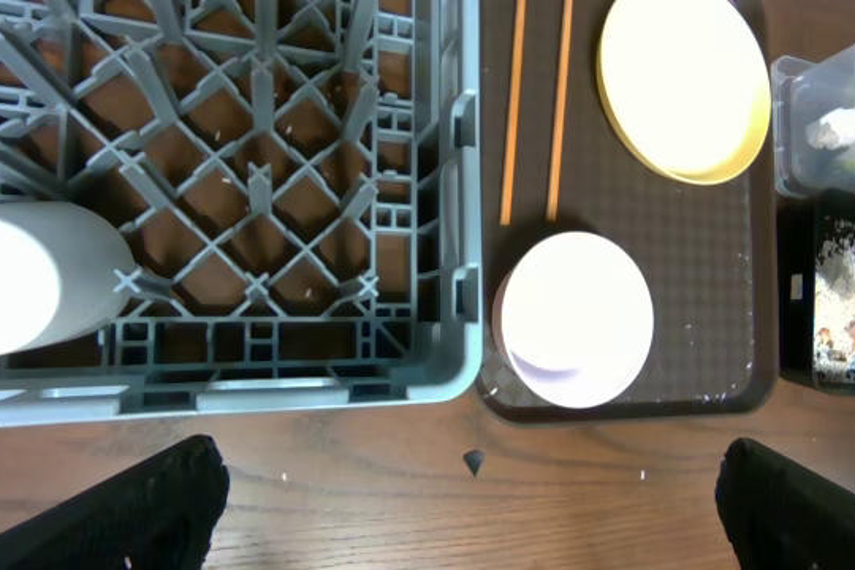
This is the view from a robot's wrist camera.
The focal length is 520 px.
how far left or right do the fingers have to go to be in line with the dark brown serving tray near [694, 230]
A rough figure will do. 20 cm right
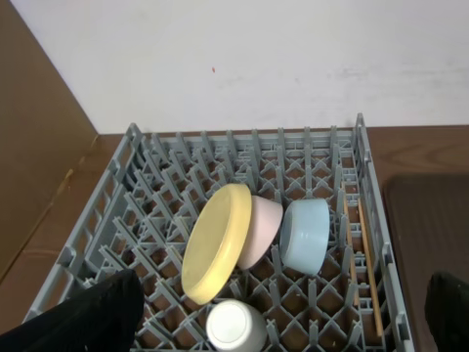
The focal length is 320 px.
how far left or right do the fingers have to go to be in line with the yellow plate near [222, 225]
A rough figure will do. 8 cm left
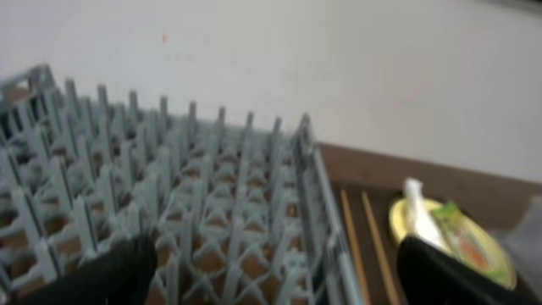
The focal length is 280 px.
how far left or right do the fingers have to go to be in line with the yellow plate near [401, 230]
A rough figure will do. 21 cm right
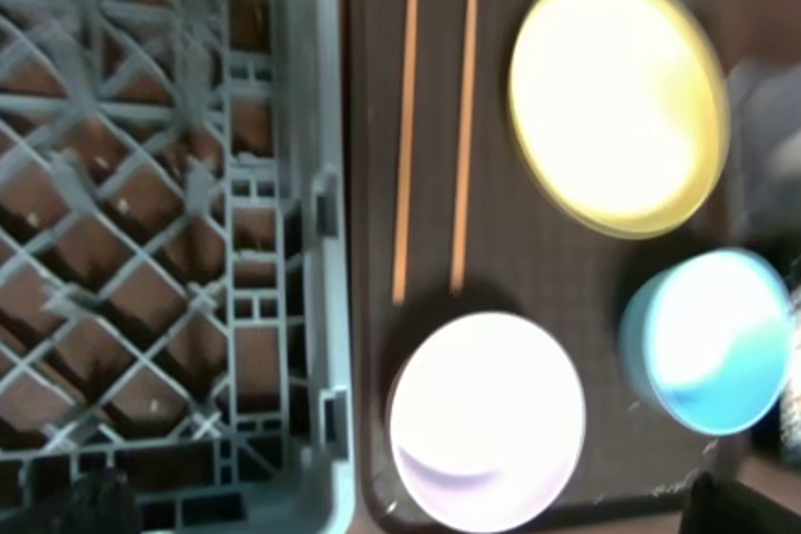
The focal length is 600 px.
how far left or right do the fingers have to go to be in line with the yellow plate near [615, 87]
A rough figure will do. 16 cm right
